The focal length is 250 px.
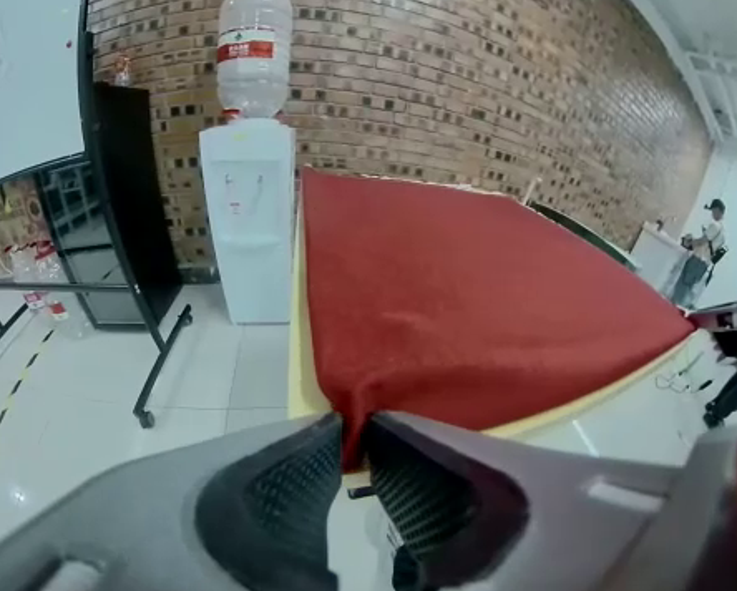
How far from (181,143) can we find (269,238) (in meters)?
0.69

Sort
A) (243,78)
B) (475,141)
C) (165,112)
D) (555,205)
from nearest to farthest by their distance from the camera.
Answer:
(243,78)
(165,112)
(475,141)
(555,205)

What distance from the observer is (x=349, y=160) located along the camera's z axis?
1136 millimetres

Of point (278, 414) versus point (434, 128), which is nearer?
point (278, 414)

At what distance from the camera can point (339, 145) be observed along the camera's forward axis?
3.548ft

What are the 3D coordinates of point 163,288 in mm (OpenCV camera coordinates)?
(-1035, -35, 1055)

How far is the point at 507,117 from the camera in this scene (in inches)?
44.21

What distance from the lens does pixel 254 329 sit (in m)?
1.12

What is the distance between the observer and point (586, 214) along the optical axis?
65.97 inches

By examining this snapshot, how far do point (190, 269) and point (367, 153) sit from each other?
1.17m

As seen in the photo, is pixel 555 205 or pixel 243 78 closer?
pixel 243 78

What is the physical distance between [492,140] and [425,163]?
16.89 inches

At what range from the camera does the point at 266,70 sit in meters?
0.60

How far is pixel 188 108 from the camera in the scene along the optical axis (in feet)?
2.64

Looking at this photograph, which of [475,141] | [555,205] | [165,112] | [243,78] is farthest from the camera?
[555,205]

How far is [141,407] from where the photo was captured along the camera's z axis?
2.092 feet

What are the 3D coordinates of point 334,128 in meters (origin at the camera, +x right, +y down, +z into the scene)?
(-0.153, -0.773, 1.029)

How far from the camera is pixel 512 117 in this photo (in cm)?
112.8

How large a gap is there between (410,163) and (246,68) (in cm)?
87.2

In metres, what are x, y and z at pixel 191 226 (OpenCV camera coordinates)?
(-0.930, -0.364, 1.132)

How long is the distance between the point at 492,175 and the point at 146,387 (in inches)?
77.26

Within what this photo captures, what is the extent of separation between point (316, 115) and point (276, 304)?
882 mm

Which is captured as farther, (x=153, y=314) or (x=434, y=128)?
(x=434, y=128)
